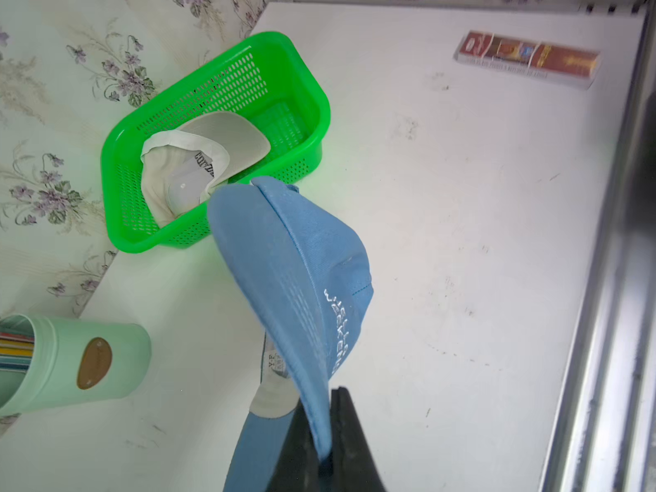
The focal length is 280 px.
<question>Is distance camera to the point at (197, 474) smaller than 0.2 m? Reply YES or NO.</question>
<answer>NO</answer>
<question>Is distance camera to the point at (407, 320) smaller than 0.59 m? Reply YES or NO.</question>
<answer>YES</answer>
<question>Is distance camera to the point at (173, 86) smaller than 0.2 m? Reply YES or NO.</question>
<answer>NO</answer>
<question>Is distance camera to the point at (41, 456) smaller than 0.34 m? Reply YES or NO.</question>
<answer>NO</answer>
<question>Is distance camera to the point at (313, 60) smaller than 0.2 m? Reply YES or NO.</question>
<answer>NO</answer>
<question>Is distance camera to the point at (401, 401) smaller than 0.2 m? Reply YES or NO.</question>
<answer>NO</answer>
